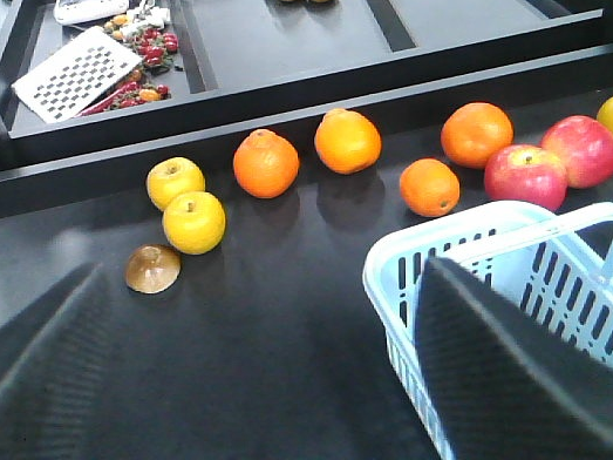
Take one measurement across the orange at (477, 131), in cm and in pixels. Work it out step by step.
Physical span ≈ 9.2 cm
Edge pixels: (451, 159), (500, 109)
Span in the image = √((500 - 451)² + (159 - 109)²) = 70 px
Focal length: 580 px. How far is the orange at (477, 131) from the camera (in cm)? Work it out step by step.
Distance from the camera = focal length · physical span / span in the image = 580 · 9.2 / 70 = 76.2 cm
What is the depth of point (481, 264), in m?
0.594
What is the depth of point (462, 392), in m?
0.096
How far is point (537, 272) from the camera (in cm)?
57.9
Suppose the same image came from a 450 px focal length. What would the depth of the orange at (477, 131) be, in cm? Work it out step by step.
Distance from the camera = focal length · physical span / span in the image = 450 · 9.2 / 70 = 59.1 cm
